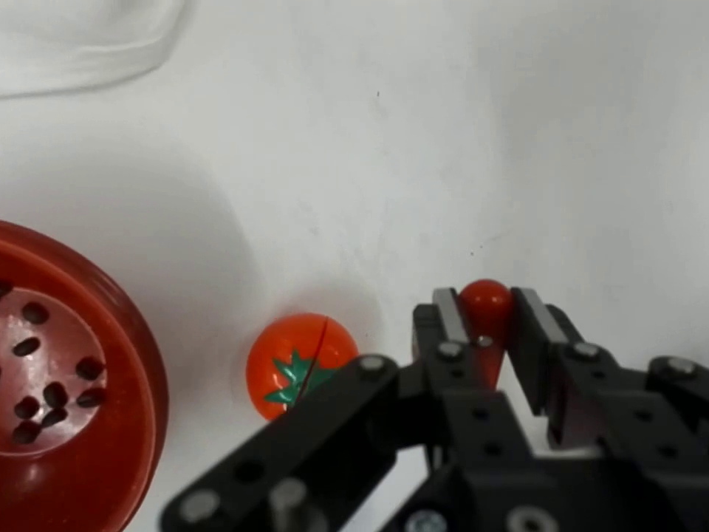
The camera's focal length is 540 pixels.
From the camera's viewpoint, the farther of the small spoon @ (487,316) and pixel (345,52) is pixel (345,52).
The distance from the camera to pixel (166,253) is 29.0 cm.
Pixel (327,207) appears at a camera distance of 29.3 cm.
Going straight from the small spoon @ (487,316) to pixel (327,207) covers 15.1 cm.
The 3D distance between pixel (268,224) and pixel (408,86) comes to 10.4 cm.
